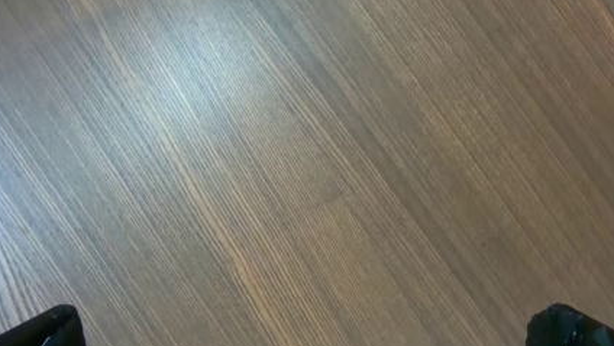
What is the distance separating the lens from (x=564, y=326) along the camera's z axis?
3.44 inches

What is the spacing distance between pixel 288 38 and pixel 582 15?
0.252 metres

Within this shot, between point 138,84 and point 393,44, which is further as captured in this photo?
point 393,44

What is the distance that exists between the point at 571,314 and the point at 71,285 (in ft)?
1.072

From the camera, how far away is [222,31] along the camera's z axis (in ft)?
1.178

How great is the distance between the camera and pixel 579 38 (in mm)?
388

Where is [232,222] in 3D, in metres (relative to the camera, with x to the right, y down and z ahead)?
(-0.054, 0.036, 0.344)

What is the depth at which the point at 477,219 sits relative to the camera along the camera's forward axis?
0.362 metres

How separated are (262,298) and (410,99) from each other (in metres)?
0.189

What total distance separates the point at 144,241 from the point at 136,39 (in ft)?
0.490

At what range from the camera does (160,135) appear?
34.6 centimetres

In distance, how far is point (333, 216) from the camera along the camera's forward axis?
1.154 feet

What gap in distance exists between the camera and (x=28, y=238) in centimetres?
33.0

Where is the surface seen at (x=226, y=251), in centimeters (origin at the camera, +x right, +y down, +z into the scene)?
(-5.8, 5.6, 34.2)

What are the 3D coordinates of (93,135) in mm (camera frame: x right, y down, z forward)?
(-154, -27, 341)

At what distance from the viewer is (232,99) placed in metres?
0.354

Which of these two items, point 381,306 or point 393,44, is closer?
point 381,306

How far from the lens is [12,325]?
32.2cm

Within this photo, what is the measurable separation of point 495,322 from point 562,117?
173 millimetres

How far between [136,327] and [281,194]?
0.137 meters
